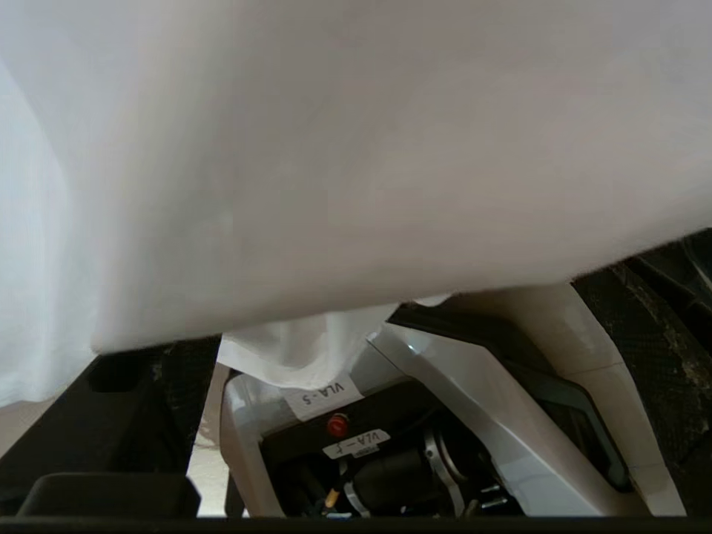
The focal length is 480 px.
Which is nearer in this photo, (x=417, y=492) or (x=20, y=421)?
(x=417, y=492)

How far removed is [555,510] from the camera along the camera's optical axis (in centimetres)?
59.0

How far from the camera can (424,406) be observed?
2.004ft

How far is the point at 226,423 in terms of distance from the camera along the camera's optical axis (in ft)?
2.292

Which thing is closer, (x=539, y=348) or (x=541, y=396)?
(x=541, y=396)

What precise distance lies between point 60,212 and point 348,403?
48.9 cm

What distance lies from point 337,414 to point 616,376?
0.491 meters

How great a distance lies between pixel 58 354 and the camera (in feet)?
0.876

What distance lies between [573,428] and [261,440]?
1.399 feet

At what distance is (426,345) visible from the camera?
580 millimetres

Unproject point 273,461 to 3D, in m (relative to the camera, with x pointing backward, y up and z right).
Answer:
(-0.699, -0.284, -0.120)

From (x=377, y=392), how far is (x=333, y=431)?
0.091m

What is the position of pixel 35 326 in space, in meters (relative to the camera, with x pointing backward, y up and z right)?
(-0.250, -0.031, -0.163)

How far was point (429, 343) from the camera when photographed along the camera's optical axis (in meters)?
0.579

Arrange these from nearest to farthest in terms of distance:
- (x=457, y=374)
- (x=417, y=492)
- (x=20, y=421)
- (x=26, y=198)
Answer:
(x=26, y=198)
(x=457, y=374)
(x=417, y=492)
(x=20, y=421)

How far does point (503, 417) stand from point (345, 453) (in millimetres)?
226

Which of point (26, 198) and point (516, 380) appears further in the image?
point (516, 380)

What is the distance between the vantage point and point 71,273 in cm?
22.2

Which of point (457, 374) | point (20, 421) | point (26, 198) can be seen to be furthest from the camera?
point (20, 421)

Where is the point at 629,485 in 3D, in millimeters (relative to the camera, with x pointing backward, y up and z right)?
(-608, -288, 360)

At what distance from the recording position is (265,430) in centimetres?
68.5

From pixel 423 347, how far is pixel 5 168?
0.466 m

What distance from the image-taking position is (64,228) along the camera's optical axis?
8.12 inches
